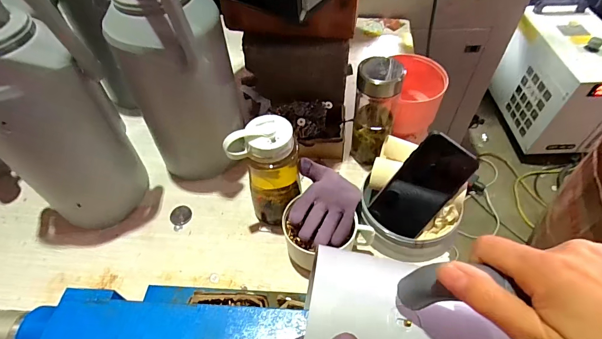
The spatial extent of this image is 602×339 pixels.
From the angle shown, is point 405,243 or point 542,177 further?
point 542,177

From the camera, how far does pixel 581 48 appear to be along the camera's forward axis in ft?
4.234

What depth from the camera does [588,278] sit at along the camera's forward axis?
0.589 ft

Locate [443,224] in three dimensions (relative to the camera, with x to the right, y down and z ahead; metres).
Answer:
(0.217, 0.084, 0.526)

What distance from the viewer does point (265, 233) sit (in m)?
0.579

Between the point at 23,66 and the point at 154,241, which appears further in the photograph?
the point at 154,241

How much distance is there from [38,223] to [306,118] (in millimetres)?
502

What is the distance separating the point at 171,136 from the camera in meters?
0.595

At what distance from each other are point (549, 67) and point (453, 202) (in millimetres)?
1162

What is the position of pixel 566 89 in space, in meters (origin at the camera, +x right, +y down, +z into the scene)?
(0.960, -0.288, 1.241)

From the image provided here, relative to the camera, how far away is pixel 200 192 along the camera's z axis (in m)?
0.642

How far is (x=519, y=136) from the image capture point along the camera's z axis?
1.506 m

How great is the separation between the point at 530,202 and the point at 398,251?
1142 millimetres

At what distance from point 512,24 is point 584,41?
1.680 ft

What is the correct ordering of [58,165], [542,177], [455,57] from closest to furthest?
[58,165], [455,57], [542,177]

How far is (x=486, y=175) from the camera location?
147.9cm

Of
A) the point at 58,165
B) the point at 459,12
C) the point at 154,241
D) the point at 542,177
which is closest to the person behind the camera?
the point at 58,165

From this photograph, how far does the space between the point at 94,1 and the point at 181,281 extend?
475 mm

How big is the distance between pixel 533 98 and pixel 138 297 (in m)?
1.574

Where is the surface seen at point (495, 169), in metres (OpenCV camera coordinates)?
(0.837, -0.001, 1.482)

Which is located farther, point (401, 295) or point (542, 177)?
point (542, 177)

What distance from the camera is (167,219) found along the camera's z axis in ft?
1.988

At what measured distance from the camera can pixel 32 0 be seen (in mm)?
365
